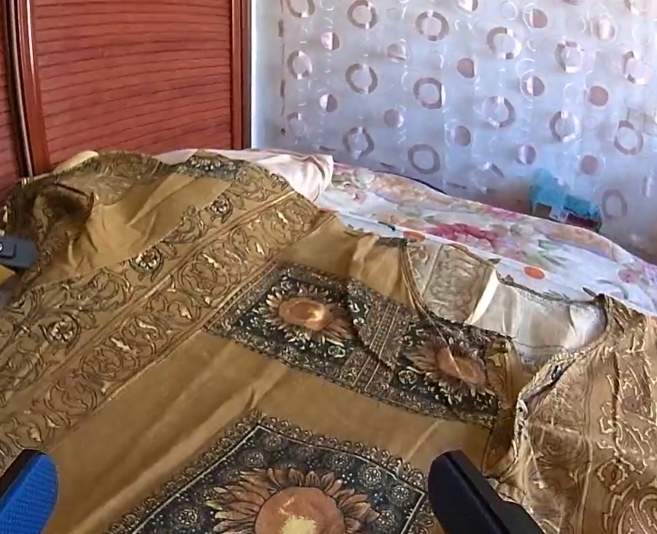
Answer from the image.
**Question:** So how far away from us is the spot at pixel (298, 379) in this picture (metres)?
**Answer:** 0.215 metres.

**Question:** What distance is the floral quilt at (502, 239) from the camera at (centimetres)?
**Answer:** 111.5 centimetres.

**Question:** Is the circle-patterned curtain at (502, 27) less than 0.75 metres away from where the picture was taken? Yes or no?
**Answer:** No.

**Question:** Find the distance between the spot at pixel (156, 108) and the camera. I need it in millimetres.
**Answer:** 950 millimetres.

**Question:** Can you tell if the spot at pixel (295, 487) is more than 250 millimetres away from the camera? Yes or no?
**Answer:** No.

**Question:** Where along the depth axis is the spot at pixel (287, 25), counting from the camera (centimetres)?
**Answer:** 197.7 centimetres.

